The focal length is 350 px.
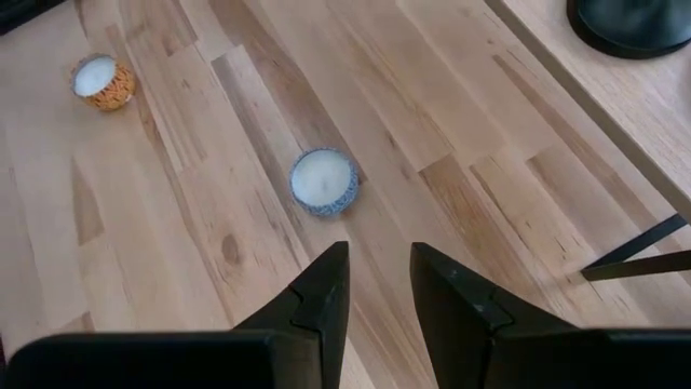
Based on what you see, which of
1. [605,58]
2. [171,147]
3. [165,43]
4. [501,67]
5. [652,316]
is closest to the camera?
[605,58]

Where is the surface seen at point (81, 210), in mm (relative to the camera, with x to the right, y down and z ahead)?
(-301, 16, 386)

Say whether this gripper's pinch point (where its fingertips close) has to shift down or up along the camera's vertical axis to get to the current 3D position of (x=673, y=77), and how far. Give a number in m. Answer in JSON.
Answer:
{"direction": "up", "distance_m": 0.082}

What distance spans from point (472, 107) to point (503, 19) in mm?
140

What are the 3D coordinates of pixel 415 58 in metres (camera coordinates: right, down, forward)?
(0.068, -0.149, 0.381)

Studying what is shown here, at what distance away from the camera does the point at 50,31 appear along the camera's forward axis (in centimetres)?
47.1

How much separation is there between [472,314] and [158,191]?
39.2cm

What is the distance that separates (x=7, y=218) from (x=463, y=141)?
51.3cm

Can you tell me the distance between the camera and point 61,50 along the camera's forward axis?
0.46m

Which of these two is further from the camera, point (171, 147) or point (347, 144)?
point (171, 147)

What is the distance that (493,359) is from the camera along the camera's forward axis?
0.189 ft

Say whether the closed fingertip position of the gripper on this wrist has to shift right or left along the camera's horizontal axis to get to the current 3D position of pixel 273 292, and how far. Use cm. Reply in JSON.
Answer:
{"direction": "left", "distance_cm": 8.5}

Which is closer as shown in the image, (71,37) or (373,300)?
(373,300)

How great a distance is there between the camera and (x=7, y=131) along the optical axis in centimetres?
43.2

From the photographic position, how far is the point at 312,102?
1.257ft

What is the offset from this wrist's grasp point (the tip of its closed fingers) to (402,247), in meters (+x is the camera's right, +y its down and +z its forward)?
(0.036, 0.030, 0.216)

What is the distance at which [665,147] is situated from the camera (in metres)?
0.18

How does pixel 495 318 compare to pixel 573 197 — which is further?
pixel 573 197

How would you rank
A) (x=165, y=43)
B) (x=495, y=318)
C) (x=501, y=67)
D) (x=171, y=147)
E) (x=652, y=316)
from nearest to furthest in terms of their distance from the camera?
(x=495, y=318), (x=652, y=316), (x=501, y=67), (x=171, y=147), (x=165, y=43)

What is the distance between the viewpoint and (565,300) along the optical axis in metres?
0.29

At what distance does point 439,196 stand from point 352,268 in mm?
107

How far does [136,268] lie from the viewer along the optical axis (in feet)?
1.17

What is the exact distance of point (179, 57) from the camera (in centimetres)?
42.8

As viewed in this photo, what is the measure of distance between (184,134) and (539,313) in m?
0.41

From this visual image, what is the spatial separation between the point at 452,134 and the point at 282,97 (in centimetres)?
18.9

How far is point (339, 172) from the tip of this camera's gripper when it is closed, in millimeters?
218

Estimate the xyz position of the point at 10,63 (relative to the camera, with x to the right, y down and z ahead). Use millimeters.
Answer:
(-457, -176, 465)
